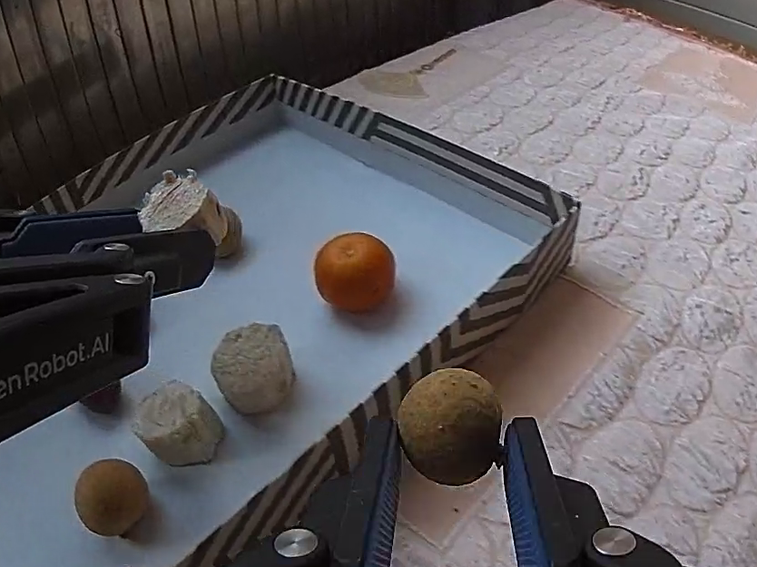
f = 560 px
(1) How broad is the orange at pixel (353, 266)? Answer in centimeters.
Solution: About 3.3 centimeters
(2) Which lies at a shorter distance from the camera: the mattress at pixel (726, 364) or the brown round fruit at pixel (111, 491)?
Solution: The brown round fruit
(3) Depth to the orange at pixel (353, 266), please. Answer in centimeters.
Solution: About 22.1 centimeters
